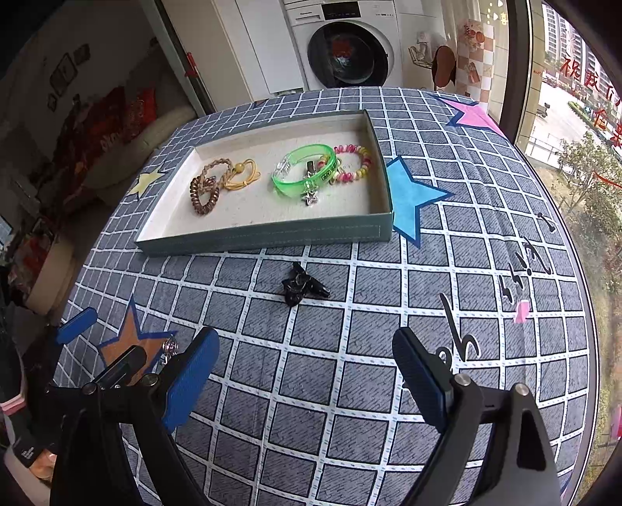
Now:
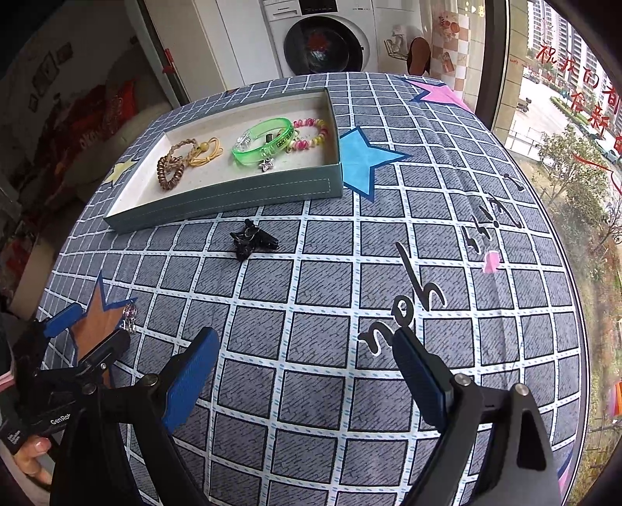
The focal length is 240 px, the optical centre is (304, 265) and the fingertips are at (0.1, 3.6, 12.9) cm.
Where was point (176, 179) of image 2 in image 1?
[212, 204]
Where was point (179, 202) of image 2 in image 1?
[219, 235]
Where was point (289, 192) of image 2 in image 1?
[338, 235]
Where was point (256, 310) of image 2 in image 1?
[308, 358]
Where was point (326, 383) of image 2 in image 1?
[372, 426]
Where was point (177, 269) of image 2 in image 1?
[221, 306]
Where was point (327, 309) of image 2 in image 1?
[376, 359]
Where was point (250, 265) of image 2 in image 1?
[300, 310]
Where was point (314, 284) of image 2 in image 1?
[364, 335]
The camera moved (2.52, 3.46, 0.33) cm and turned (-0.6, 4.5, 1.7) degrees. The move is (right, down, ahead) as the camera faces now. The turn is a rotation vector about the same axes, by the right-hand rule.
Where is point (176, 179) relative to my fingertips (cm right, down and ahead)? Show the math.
Match in image 1: (212, 204)
Lens distortion: too large to triangulate
Depth ≈ 25.8 cm
Right of the camera ≈ -16.2 cm
Down from the camera ≈ -10.9 cm
Offset = (right, down, depth) - fingertips = (-16.2, -10.9, 25.8) - (0.1, 3.6, 12.9) = (-16.3, -14.5, 12.9) cm
Between the fingers? no
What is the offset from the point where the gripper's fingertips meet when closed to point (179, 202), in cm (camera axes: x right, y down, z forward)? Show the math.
Match in image 1: (219, 235)
Lens distortion: too large to triangulate
Depth ≈ 20.4 cm
Right of the camera ≈ -12.2 cm
Down from the camera ≈ -6.1 cm
Offset = (right, down, depth) - fingertips = (-12.2, -6.1, 20.4) - (0.1, 3.6, 12.9) = (-12.3, -9.7, 7.5) cm
Between the fingers? no
